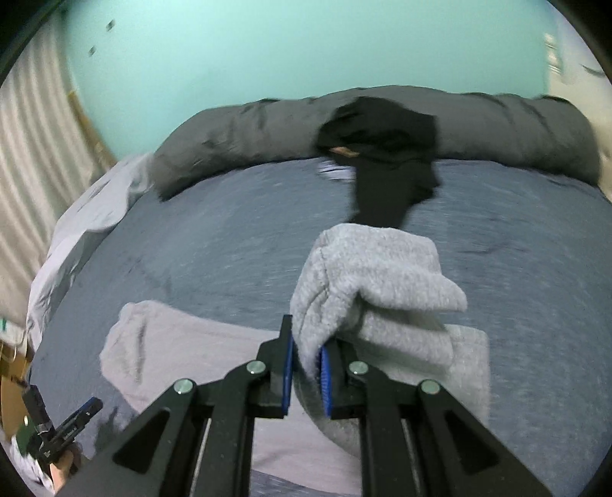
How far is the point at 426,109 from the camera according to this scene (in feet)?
1.664

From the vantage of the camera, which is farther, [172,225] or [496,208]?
[172,225]

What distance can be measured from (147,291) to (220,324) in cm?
28.5

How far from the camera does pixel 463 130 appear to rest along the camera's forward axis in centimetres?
46.8

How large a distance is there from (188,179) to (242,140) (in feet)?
0.843

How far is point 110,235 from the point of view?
0.749 meters

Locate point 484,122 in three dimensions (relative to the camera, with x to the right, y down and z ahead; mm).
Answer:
(507, -395, 430)

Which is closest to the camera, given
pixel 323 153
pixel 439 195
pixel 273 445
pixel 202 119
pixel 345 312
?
pixel 345 312

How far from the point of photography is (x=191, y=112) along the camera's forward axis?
0.925 metres

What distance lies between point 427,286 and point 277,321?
0.280 meters

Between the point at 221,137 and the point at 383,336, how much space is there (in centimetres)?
80.2

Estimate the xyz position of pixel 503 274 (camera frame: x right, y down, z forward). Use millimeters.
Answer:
(333, 21, 289)

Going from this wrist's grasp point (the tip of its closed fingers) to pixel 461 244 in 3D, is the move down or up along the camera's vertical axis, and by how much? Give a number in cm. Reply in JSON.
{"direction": "up", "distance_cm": 6.9}

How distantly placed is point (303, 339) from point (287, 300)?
27.0cm

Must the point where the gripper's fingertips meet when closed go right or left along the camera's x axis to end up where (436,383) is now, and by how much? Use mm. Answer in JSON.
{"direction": "right", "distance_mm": 45}

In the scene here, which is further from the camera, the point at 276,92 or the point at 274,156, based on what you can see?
the point at 276,92

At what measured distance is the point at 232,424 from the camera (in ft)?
0.170

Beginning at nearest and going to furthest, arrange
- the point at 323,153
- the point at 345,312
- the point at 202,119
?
1. the point at 345,312
2. the point at 323,153
3. the point at 202,119

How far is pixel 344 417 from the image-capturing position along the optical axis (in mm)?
66

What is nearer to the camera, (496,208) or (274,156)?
(496,208)

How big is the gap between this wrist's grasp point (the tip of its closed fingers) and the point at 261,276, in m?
0.300

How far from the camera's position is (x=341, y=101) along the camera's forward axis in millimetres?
629

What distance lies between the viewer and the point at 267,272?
1.382 feet

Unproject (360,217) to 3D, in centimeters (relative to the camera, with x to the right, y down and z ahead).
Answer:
(10.5, -8.4, 43.2)

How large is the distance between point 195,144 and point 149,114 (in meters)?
0.737

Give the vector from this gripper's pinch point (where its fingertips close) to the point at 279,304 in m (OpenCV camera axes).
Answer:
(-0.043, 0.031, 0.238)

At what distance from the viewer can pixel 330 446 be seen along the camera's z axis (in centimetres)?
20.2
